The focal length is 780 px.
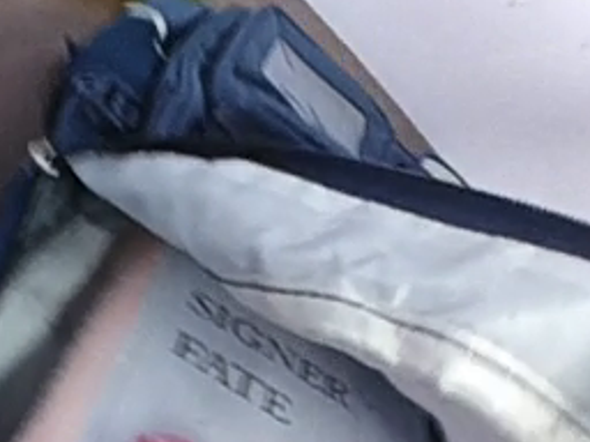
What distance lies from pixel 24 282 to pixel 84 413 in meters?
0.06

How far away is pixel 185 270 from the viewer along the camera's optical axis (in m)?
0.28

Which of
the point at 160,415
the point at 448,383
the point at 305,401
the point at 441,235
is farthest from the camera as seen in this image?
the point at 305,401

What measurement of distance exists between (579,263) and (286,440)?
138 mm

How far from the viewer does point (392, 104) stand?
0.74 metres

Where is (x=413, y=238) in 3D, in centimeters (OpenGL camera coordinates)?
(2.7, -0.4, -17.4)

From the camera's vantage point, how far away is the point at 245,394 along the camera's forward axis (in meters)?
0.26

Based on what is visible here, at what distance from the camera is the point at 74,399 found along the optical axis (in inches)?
8.60

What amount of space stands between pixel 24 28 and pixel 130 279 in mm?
276

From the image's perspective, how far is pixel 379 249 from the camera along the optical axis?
6.81 inches

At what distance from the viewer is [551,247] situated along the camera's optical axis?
16.2 centimetres

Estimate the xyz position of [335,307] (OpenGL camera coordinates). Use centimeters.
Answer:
(0.9, -1.8, -16.7)

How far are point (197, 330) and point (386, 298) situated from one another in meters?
0.12

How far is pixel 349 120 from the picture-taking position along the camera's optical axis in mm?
484

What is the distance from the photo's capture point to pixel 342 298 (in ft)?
0.55

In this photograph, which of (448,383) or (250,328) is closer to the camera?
(448,383)

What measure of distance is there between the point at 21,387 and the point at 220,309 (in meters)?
0.08

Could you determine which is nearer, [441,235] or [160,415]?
[441,235]

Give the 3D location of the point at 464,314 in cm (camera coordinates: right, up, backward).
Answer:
(3.4, -1.8, -15.3)

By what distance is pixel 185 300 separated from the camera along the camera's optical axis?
273 millimetres

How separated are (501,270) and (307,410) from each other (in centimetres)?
13.7

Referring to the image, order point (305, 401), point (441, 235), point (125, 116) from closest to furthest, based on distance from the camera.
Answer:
point (441, 235) < point (305, 401) < point (125, 116)
